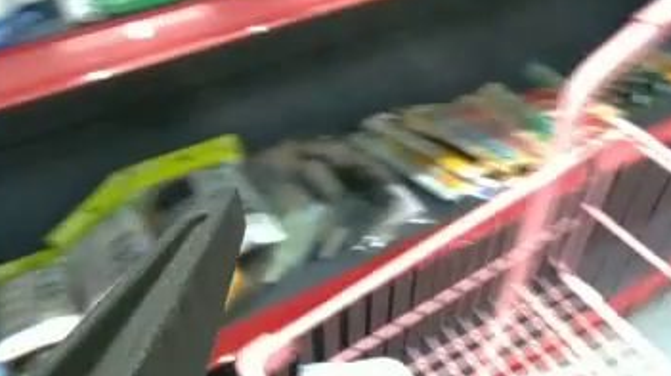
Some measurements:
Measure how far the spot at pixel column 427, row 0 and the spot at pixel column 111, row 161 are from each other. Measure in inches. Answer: Somewhere around 22 inches.
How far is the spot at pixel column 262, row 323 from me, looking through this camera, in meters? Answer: Somewhere near 0.86 meters.
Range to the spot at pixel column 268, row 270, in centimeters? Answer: Estimated at 86 centimeters.
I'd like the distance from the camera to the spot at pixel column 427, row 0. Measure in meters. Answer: Looks like 1.06 meters.
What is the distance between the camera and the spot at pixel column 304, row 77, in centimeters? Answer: It's 105 centimeters away.
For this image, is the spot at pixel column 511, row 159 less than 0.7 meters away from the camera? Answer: No
